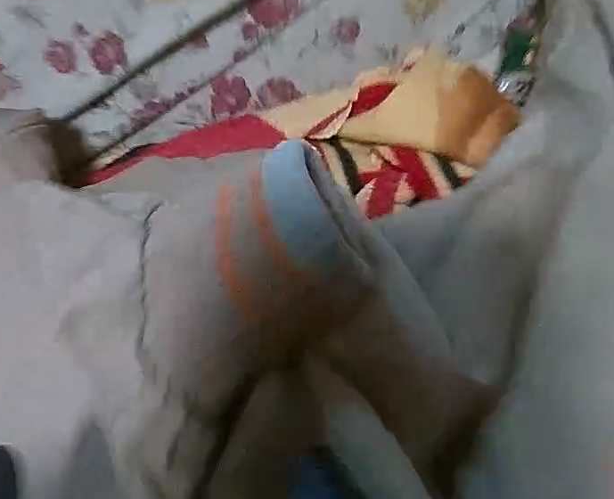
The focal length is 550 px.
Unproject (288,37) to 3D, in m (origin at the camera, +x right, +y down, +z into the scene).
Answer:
(-0.004, -0.106, 0.265)

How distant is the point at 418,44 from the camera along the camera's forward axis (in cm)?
28.0

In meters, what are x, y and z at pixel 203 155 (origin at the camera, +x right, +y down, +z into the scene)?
(-0.048, -0.045, 0.258)

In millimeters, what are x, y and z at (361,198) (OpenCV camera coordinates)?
(23, -21, 224)

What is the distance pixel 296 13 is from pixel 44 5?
0.406 feet

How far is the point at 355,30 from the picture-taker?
270mm

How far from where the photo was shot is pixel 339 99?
265 mm

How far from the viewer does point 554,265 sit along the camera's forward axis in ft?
0.424

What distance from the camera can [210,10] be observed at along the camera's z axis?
0.246 meters

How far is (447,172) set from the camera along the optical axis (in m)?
0.218

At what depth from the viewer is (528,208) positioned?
142 mm

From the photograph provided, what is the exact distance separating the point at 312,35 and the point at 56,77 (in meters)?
0.129

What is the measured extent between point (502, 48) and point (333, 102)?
0.335 ft

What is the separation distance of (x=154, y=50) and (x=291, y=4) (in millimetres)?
71

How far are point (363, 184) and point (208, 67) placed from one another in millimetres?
99

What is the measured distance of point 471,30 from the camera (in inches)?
11.08

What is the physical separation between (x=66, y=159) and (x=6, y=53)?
64mm

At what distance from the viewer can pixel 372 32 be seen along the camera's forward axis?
0.893ft
